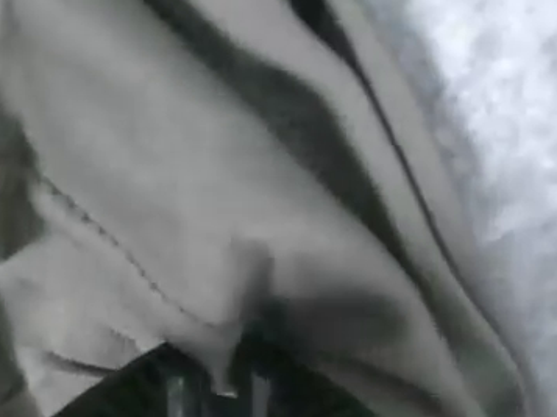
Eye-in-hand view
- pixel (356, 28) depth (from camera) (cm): 9.6
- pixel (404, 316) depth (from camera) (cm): 11.5
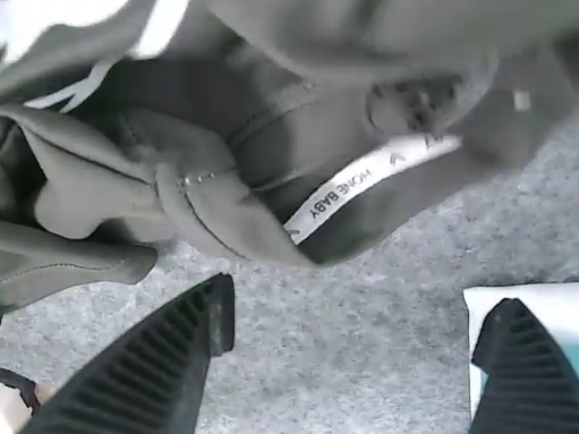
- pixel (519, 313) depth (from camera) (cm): 11.7
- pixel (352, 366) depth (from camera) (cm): 22.2
